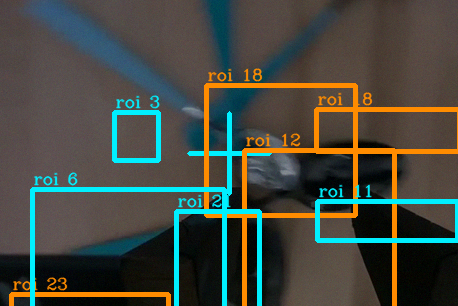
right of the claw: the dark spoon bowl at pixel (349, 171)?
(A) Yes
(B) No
A
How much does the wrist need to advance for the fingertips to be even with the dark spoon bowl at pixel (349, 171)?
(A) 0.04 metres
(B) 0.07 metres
A
